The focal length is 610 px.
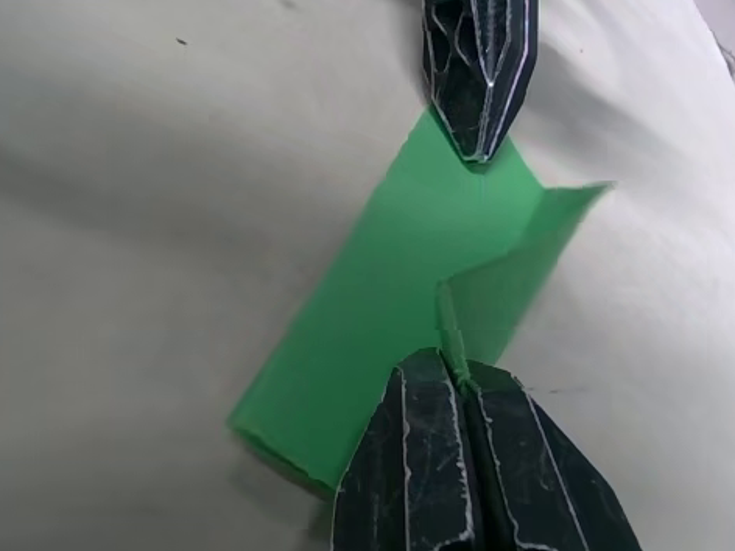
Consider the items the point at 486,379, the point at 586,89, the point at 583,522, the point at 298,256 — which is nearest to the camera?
the point at 583,522

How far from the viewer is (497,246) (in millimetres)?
144

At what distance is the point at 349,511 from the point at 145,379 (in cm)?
4.2

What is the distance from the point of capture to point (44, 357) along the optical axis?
8.5 centimetres

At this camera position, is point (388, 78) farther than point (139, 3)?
Yes

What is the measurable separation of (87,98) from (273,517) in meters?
0.076

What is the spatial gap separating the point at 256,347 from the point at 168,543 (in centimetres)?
3.2

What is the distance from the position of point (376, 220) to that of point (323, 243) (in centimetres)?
1.5

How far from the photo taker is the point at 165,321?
3.78 inches

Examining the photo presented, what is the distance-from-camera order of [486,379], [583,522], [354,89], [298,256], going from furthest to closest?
[354,89] → [298,256] → [486,379] → [583,522]

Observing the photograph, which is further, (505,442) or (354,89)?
(354,89)

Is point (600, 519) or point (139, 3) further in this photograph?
point (139, 3)

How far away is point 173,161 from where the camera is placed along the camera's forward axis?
0.110 metres

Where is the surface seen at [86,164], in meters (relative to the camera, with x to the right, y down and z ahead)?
(-0.045, -0.018, 0.101)

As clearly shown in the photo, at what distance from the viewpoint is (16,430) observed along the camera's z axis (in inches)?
3.15

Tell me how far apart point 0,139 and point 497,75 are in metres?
0.111

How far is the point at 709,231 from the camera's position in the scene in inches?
9.29

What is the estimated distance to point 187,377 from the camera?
9.4 cm

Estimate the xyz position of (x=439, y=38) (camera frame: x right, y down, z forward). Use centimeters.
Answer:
(1.9, -6.2, 16.0)

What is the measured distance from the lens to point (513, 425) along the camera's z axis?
0.071m

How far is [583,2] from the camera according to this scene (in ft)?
0.883

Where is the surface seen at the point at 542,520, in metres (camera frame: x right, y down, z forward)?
(0.018, 0.025, 0.059)

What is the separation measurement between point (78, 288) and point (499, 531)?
0.068 m
